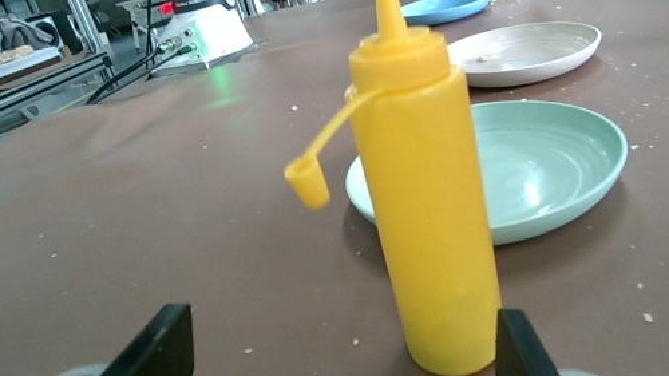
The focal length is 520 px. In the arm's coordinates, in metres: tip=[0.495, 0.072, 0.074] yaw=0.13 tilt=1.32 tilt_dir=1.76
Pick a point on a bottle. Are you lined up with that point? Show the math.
Bottle: at (427, 209)
Where the gripper would land if it went straight down: (349, 319)
Gap right in the picture ≈ 0.030 m
Gap up in the picture ≈ 0.045 m
Picture right, in the arm's axes = (cos(yaw), sin(yaw)) = (cos(0.13), sin(0.13)) = (0.992, 0.130)
Picture up, in the arm's axes = (-sin(yaw), cos(yaw)) = (-0.130, 0.992)
Move = gap right × picture right + gap up × picture up = 0.030 × (0.992, 0.130) + 0.045 × (-0.130, 0.992) = (0.024, 0.049) m
Goal = tip + move = (0.495, 0.072) + (0.024, 0.049) = (0.519, 0.121) m
Distance to move = √(0.024² + 0.049²) = 0.055 m
Lined up (within 0.02 m)? 0.055 ≥ 0.02, so no
